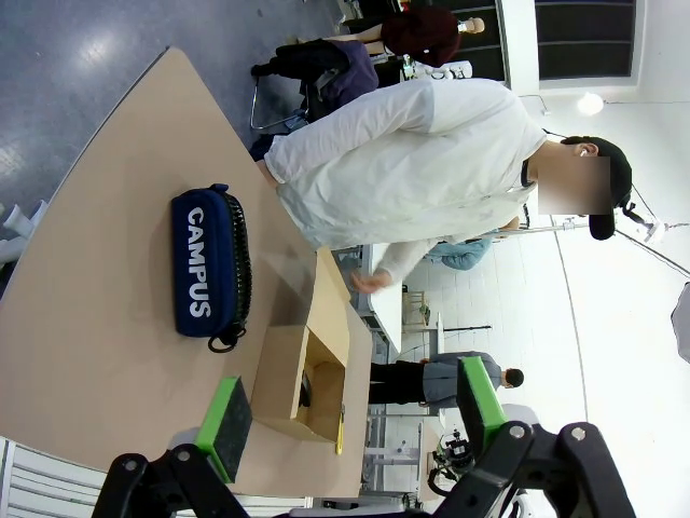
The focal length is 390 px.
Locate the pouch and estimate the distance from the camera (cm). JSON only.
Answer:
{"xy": [211, 266], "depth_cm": 49.3}

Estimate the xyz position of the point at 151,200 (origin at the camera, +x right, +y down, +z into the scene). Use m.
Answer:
(-0.261, -0.087, 0.479)

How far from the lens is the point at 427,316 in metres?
4.12

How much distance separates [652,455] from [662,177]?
132.56 inches

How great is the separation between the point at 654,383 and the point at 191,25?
5363mm

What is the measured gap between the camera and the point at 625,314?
3.76m

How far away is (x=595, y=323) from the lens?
3.88 meters

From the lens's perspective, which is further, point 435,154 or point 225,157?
point 435,154

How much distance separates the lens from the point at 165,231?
19.84 inches

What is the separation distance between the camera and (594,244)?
13.834 ft

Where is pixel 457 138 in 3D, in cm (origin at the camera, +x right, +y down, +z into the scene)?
(24.4, -27.4, 79.9)

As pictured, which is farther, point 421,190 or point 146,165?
point 421,190

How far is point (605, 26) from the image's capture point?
11.792 feet

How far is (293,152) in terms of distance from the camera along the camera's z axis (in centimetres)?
83.8

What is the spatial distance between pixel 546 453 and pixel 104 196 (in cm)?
48.1

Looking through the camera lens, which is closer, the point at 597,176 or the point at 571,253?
the point at 597,176

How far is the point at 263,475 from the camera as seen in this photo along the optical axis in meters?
0.66

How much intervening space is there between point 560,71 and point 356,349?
5.21 metres
